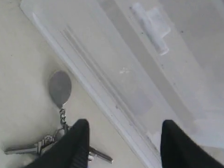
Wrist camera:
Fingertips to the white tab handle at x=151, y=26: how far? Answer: 2.3 inches
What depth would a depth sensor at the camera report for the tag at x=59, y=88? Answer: 10.4 inches
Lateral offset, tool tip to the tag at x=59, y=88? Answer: 3.1 inches to the left
